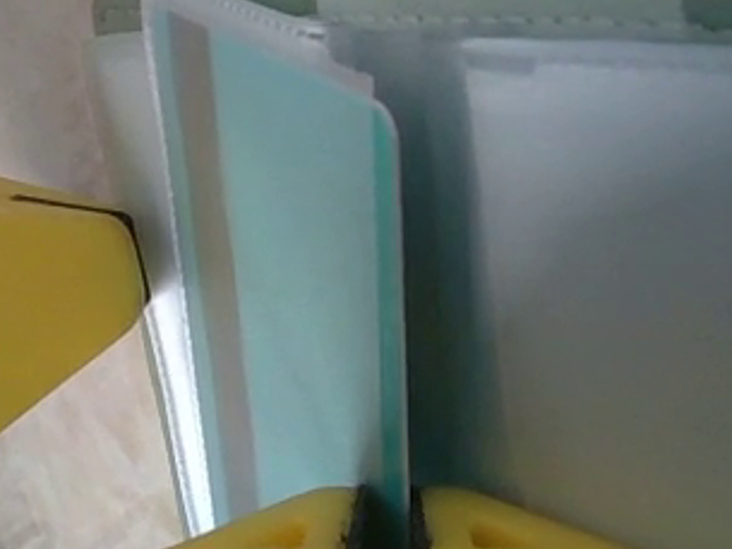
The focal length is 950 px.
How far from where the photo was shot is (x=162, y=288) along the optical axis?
5.82 inches

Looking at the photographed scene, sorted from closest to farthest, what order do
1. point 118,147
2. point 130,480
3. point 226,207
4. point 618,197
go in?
1. point 618,197
2. point 226,207
3. point 118,147
4. point 130,480

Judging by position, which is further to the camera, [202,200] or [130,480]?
[130,480]

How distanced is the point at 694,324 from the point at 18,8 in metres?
0.151

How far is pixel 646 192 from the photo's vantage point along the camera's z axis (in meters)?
0.066

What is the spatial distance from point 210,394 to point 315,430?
0.031m

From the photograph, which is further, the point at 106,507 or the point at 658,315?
the point at 106,507

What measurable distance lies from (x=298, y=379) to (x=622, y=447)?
0.138ft

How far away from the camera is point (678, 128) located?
6.3 centimetres

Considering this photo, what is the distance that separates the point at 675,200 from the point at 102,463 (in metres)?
0.174

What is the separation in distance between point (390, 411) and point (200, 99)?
1.83 inches

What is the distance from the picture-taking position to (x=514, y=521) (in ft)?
0.272

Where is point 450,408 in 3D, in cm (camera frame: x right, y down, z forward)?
(0.8, 1.2, 9.0)

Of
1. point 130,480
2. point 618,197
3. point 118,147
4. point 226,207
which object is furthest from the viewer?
point 130,480

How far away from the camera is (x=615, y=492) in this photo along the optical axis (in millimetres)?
77

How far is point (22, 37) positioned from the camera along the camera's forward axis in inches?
6.97

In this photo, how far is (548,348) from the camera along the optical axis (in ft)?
0.255

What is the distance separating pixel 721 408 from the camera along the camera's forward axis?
0.066 m

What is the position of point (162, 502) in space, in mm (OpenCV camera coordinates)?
(-39, 44, 188)

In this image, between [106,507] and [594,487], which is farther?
[106,507]

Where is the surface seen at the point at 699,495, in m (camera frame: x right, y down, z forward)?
(0.025, 0.016, 0.071)

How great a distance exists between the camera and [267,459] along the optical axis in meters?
0.119
